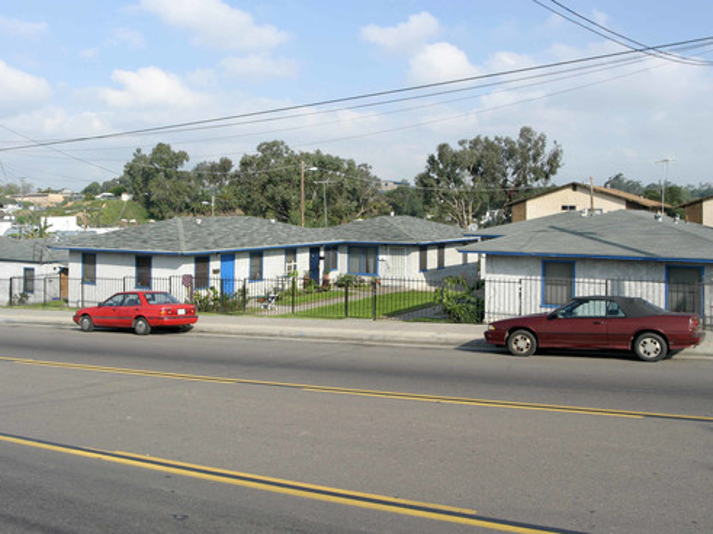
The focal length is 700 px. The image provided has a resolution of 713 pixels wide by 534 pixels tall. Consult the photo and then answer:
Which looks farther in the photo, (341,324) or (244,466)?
(341,324)

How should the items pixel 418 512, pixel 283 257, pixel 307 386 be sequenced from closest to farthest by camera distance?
pixel 418 512 → pixel 307 386 → pixel 283 257

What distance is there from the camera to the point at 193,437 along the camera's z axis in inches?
349

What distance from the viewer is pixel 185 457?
26.2 ft

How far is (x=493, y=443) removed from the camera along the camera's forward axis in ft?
28.3

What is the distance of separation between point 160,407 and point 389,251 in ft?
95.0

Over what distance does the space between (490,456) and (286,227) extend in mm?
32740

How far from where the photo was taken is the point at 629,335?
15431 mm

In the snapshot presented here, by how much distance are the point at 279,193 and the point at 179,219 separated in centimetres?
3427

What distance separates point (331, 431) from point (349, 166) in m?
69.0

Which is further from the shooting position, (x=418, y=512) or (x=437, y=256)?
(x=437, y=256)

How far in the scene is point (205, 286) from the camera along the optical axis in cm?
2973

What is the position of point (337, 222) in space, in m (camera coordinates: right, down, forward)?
(-2.08, -4.82, 75.83)

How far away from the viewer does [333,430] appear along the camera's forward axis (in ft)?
30.3

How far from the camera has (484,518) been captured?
20.2 feet

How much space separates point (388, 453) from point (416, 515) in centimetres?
195

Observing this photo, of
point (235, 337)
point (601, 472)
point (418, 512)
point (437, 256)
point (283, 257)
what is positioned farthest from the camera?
point (437, 256)

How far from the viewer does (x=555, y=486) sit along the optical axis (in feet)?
23.0

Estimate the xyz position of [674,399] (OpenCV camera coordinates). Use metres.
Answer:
(4.97, 2.08, 11.25)

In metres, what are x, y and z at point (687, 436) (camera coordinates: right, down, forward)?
(4.13, 2.12, 8.99)

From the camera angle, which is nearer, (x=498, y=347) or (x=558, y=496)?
(x=558, y=496)

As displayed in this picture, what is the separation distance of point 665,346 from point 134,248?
2162cm

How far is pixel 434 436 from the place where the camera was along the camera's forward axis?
895cm
